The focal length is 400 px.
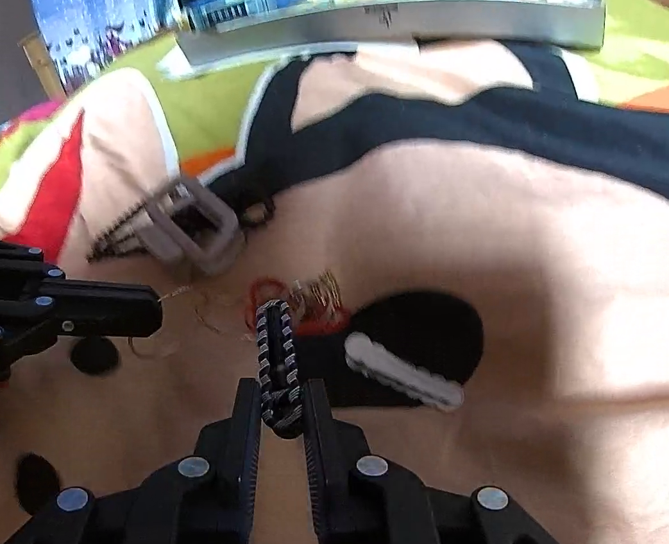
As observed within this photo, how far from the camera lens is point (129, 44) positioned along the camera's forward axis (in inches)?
39.22

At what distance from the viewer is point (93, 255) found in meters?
0.245

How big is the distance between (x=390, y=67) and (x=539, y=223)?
16.1 cm

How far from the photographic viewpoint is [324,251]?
0.214 metres

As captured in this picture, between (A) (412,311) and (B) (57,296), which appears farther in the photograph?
(A) (412,311)

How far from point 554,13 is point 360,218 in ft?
0.654

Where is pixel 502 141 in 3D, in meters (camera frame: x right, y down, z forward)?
(0.096, -0.073, 0.199)

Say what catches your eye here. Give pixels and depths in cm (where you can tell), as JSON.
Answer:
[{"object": "white scalloped hair clip", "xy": [405, 374], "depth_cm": 16.3}, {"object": "black-and-white braided cord bracelet", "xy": [277, 351]}]

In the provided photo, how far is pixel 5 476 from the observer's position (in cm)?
11.2

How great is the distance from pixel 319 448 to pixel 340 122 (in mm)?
198

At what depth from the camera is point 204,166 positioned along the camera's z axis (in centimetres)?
27.0

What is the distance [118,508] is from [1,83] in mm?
2551

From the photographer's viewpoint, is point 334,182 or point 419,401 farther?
point 334,182

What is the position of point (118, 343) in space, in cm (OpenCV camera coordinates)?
(-11.4, 3.8, 18.5)

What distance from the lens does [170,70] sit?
0.310 m

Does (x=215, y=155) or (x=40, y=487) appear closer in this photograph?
(x=40, y=487)

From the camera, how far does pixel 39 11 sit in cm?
87.1

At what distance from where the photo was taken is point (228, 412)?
15.1 cm
